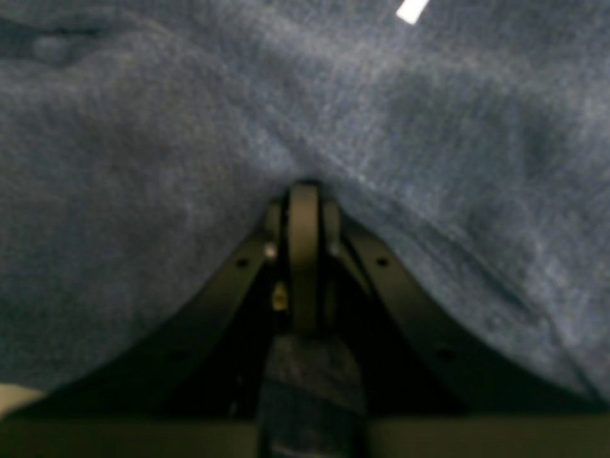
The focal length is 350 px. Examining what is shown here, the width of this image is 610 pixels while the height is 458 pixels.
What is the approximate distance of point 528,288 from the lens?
10.0cm

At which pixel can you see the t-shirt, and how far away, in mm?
(98, 158), 109 mm

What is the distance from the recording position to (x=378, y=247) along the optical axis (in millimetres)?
82

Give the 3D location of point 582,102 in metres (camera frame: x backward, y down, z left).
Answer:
(-0.105, -0.039, -0.086)

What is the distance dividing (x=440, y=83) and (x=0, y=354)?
16.8cm

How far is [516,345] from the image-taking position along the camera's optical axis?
9.9 centimetres

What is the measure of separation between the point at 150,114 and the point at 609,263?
15.1 cm

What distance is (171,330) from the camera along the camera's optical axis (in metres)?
0.062

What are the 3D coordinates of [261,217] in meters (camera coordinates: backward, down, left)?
(-0.109, -0.004, 0.013)

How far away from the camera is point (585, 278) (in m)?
0.109

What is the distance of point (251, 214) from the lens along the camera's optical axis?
110 mm

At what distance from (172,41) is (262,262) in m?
0.080

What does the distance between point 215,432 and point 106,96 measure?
0.103 metres

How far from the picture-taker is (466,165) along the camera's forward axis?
0.106m

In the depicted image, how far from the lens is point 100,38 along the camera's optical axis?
4.60 inches
